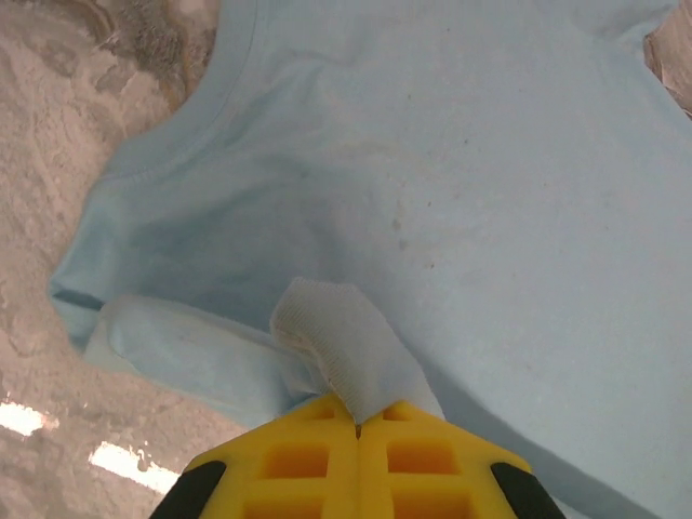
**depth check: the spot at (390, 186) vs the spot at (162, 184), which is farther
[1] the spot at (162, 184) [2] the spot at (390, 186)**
2

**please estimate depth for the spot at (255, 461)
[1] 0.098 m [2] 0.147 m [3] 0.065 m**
3

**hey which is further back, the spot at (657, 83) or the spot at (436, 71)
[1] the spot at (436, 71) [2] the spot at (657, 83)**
2

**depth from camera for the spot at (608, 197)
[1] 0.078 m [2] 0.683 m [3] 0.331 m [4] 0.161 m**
3

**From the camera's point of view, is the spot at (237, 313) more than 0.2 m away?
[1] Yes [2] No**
1

